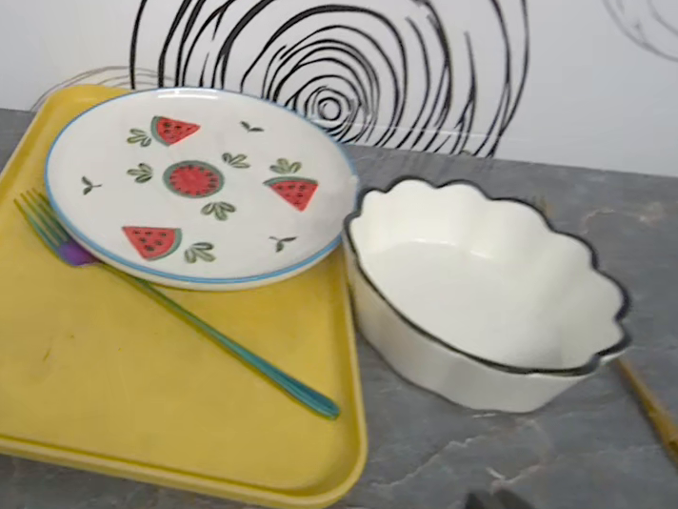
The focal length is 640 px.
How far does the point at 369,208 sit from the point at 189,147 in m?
0.140

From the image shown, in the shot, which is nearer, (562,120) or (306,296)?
(306,296)

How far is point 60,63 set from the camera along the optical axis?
465 mm

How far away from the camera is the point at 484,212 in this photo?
430 mm

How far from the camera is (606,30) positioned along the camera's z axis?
547 millimetres

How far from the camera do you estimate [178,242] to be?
1.229 feet

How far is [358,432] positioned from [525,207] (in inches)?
7.11

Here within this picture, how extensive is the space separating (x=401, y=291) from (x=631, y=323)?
0.456ft

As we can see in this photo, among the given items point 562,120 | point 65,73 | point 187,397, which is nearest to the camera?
point 187,397

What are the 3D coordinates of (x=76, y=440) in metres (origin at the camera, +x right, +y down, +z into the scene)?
(-0.117, 0.079, 0.280)

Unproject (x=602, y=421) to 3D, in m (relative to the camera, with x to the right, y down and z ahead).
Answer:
(0.123, 0.074, 0.382)

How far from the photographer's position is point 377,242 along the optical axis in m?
0.413

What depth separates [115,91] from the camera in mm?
484

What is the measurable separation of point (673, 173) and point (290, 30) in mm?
343

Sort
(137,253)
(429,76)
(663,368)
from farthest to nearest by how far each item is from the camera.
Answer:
(429,76) > (663,368) > (137,253)

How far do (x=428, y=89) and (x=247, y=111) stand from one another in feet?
0.501

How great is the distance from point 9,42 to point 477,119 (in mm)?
388

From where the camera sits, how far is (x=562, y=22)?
0.538 metres

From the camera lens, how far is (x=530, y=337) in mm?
400

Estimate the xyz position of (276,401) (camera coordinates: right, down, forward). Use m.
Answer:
(-0.033, 0.066, 0.328)

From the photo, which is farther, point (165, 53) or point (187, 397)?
point (165, 53)

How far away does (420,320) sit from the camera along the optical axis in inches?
15.33
